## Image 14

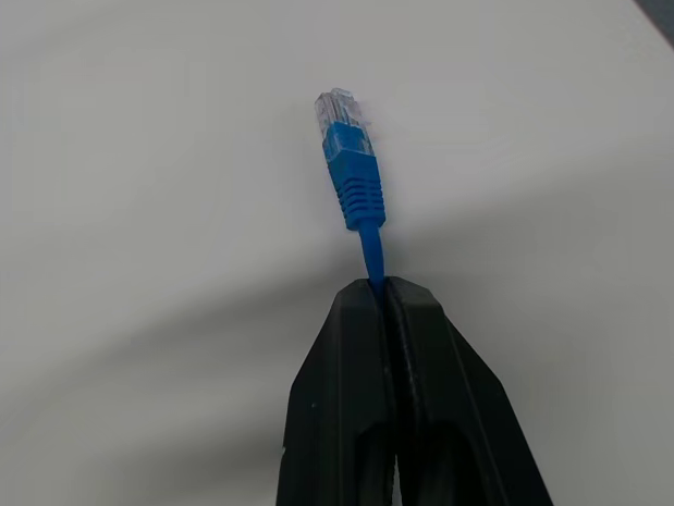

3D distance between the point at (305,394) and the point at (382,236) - 56 mm
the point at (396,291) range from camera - 83 mm
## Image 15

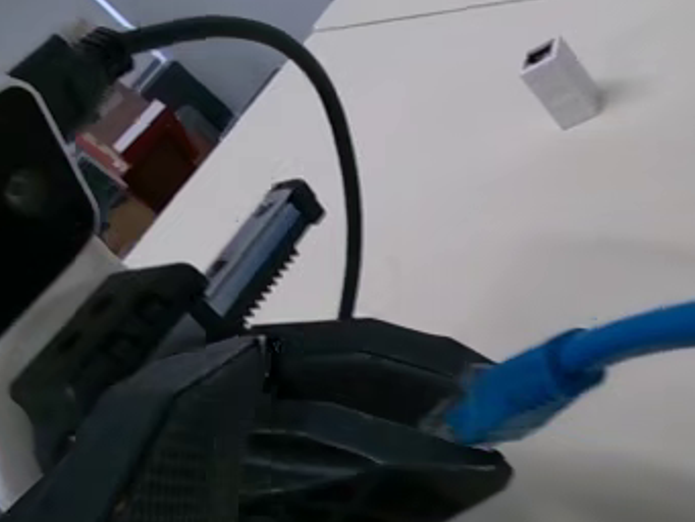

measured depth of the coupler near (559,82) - 328 mm
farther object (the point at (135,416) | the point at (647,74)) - The point at (647,74)
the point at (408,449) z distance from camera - 125 mm
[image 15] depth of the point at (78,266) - 171 mm
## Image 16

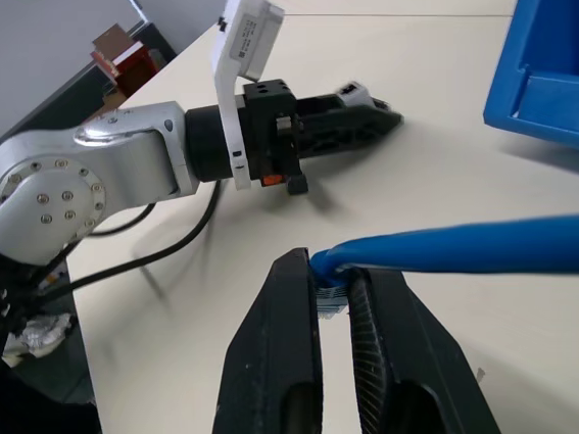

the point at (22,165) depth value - 213 mm
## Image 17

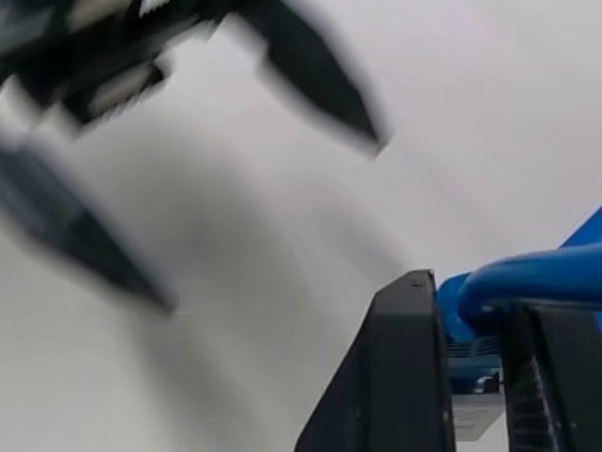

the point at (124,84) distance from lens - 211 mm
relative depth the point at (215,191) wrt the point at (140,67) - 87 mm
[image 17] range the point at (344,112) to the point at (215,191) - 89 mm
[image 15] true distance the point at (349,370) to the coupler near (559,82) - 221 mm
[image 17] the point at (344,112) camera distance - 229 mm
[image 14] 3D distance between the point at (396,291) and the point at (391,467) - 32 mm
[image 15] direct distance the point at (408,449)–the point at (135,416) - 60 mm
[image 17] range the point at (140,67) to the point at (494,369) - 157 mm
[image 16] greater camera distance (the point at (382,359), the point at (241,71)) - The point at (241,71)
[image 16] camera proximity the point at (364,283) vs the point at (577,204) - The point at (364,283)
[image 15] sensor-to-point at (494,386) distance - 110 mm
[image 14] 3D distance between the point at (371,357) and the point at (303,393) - 12 mm
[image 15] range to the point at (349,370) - 147 mm
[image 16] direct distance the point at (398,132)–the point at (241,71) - 112 mm
